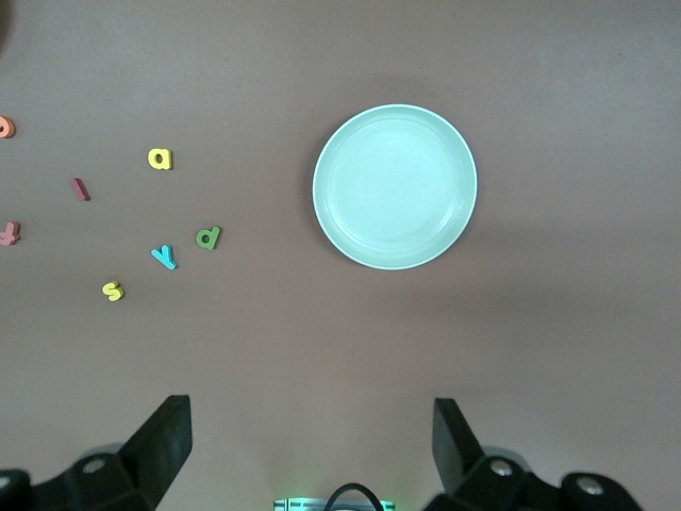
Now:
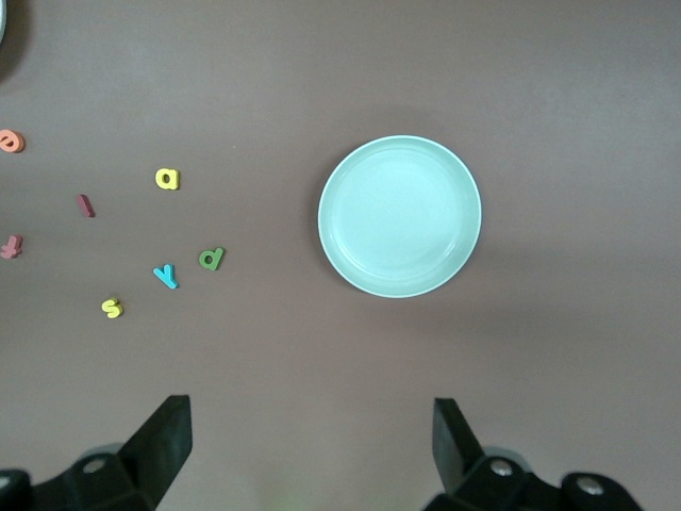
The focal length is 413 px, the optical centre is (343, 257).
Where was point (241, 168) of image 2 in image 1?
[233, 145]
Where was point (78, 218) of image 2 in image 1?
[73, 202]
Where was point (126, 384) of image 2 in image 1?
[131, 366]
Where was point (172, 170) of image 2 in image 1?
[165, 150]
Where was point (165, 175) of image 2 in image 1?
[158, 155]
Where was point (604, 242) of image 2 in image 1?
[603, 206]
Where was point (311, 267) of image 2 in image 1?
[308, 243]
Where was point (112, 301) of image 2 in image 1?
[112, 284]
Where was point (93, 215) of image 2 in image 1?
[88, 199]
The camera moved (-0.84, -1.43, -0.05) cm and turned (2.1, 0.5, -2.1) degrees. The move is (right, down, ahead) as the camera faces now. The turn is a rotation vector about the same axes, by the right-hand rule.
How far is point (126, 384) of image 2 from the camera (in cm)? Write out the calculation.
Same point in image 1: (131, 366)
Lens distortion: small
Corrected for the turn = (131, 366) rotated by (-2.1, -0.5, 2.1) degrees = (120, 375)
Parallax in y = 375 - 384 = -9 px, too small to triangulate
Depth by eye ≈ 58.3 cm
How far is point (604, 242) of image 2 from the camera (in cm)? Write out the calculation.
Same point in image 1: (603, 206)
Lens distortion: small
Corrected for the turn = (603, 206) rotated by (-2.1, -0.5, 2.1) degrees = (599, 231)
Parallax in y = 231 - 242 = -11 px
Pixels from centre = 231 - 257 = -26 px
Depth = (focal length * move down - pixels from centre * move ahead) / parallax = (413 * (-1.43) - (-26) * (-0.05)) / (-11) = (-590.59 - 1.3) / (-11) = -591.89 / (-11) = 53.8 cm
